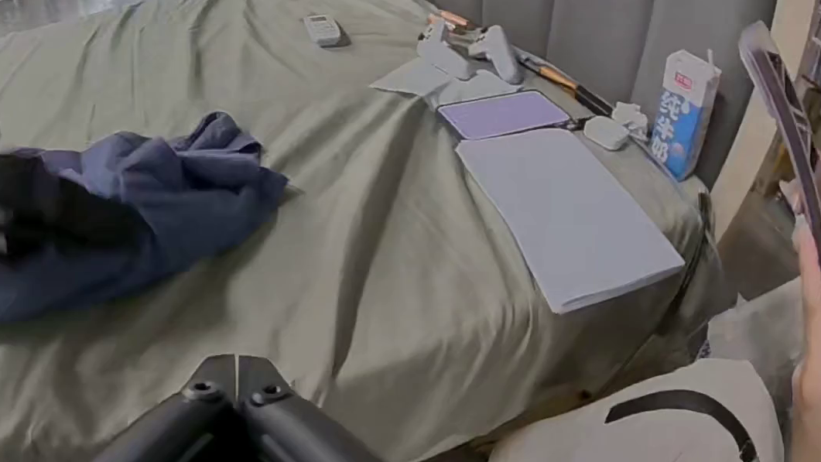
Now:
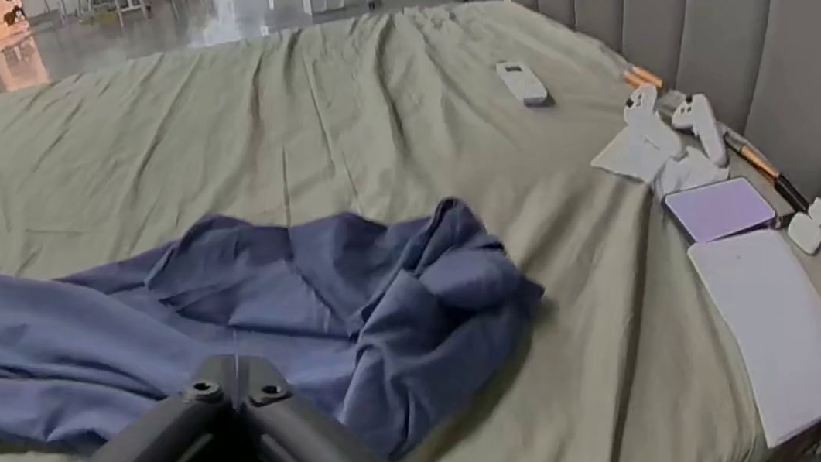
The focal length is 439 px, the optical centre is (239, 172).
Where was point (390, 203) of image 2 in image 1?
[172, 128]
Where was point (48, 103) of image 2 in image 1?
out of view
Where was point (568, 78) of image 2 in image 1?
[372, 23]
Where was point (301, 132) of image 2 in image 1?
[113, 84]
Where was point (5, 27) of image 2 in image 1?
out of view
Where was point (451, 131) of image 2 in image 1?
[243, 71]
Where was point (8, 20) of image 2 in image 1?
out of view
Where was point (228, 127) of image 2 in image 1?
[54, 86]
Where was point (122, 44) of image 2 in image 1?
out of view
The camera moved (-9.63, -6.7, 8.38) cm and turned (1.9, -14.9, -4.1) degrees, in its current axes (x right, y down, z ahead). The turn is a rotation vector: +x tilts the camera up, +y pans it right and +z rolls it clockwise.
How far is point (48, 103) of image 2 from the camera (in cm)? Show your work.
Same point in image 1: out of view, so can't triangulate
Depth ≈ 100.5 cm
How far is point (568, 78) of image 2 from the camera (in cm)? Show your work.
Same point in image 1: (372, 23)
Lens distortion: too large to triangulate
Depth ≈ 57.3 cm
